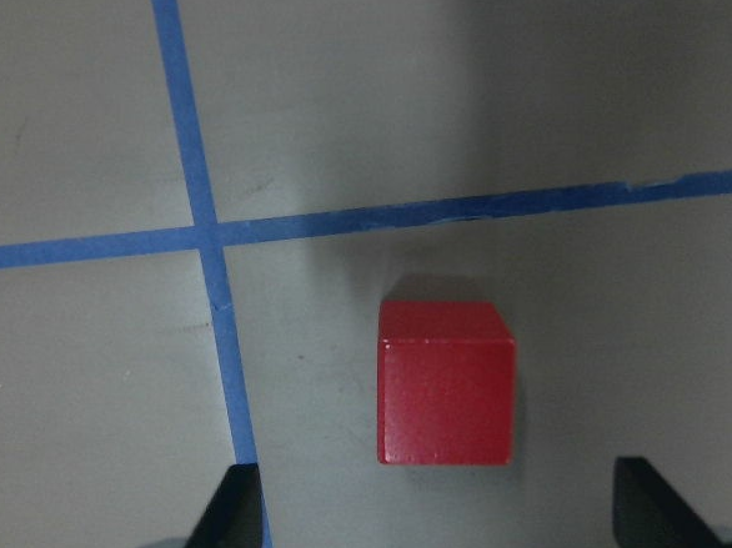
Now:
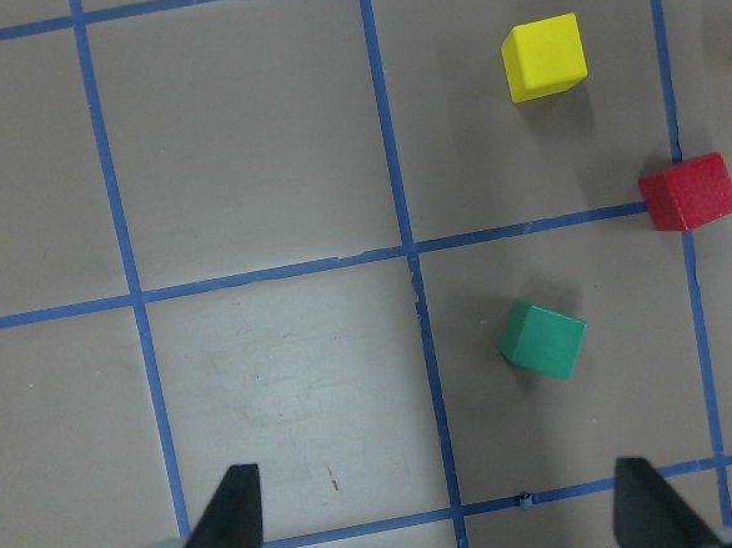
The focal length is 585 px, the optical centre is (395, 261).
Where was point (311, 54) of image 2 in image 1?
out of view
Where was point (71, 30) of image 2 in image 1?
out of view
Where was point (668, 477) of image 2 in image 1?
out of view
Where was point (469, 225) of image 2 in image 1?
out of view
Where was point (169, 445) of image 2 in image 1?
hidden
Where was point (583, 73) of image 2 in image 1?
out of view
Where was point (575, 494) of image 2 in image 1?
out of view
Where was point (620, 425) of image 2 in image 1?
out of view
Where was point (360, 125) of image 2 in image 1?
out of view
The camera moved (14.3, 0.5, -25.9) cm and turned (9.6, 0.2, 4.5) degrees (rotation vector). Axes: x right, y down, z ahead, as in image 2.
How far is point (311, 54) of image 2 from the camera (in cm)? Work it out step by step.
In image 1: out of view, so can't triangulate
Depth ≈ 48.0 cm
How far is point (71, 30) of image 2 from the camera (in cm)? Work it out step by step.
In image 1: out of view, so can't triangulate
Depth ≈ 47.1 cm
